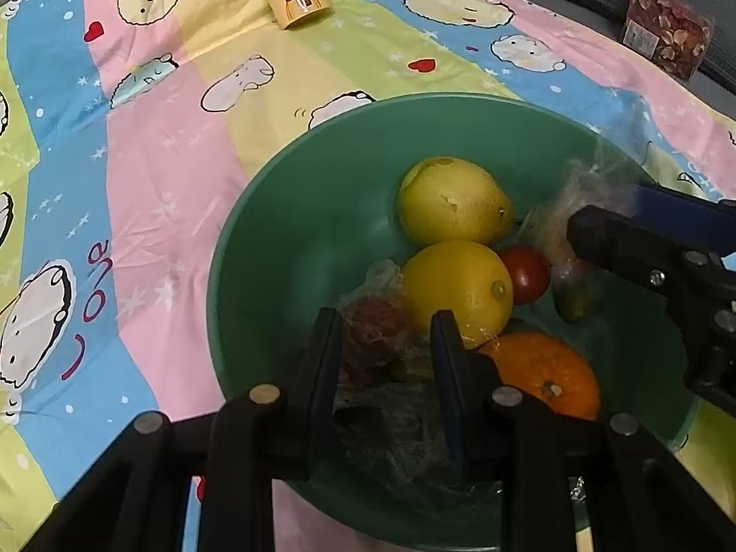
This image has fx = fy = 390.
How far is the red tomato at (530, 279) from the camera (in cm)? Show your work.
Physical size ≈ 3.1 cm
Edge pixels: (519, 245), (537, 300)
Apparent size = √((537 - 519)² + (300 - 245)²) = 58 px
Depth = focal length · physical size / apparent size = 390 · 3.1 / 58 = 20.8 cm
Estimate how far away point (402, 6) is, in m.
0.46
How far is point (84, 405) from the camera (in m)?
0.16
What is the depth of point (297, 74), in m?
0.35
